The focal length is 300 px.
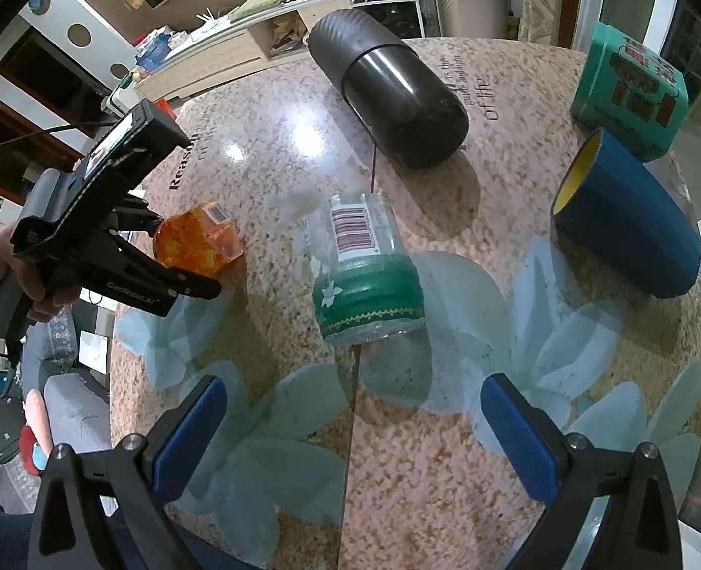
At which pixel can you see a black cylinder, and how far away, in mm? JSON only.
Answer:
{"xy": [392, 82], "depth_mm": 177}

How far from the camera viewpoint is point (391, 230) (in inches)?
6.69

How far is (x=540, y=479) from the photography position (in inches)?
2.34

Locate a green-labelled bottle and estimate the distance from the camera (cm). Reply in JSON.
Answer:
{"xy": [368, 270], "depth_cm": 15.5}

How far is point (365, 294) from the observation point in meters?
0.151

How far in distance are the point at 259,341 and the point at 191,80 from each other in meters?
2.260

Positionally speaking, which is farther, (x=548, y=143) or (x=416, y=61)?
(x=548, y=143)

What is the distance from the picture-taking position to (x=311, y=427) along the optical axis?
208 millimetres

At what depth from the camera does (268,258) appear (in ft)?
0.823

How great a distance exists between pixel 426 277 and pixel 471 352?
0.062 meters

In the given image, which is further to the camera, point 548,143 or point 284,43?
point 284,43

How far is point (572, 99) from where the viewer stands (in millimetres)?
200

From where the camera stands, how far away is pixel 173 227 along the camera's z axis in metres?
0.204

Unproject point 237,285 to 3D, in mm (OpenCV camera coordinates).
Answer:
(-99, 0, 255)

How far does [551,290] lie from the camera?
180mm

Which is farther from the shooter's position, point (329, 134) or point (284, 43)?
point (284, 43)

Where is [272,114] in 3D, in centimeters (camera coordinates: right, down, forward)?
(-8.9, -19.4, 29.9)

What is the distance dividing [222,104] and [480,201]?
0.362 m

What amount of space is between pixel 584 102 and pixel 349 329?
0.832ft
